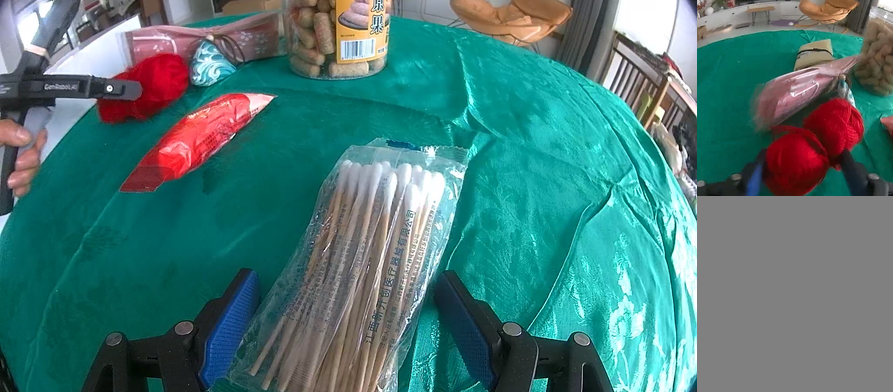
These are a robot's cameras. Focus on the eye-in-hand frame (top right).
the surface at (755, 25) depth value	207.4 cm
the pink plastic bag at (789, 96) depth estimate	11.8 cm
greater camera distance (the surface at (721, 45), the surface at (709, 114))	the surface at (721, 45)
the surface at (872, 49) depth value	20.0 cm
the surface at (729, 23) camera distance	208.0 cm
